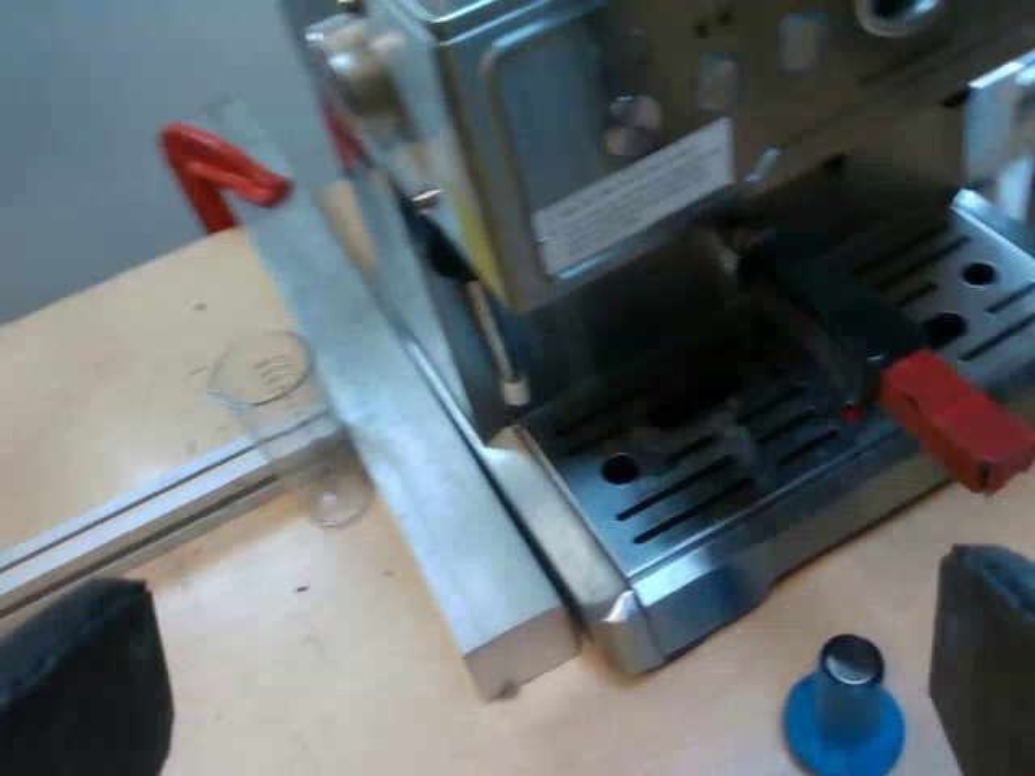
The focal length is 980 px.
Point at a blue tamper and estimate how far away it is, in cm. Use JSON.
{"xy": [844, 712], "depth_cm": 39.0}
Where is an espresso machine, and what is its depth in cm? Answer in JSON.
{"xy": [615, 146], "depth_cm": 28.8}
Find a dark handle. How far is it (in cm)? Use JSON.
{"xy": [817, 299], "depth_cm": 33.4}
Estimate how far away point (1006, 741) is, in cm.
10.5
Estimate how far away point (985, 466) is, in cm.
28.6
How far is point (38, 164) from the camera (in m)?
0.930
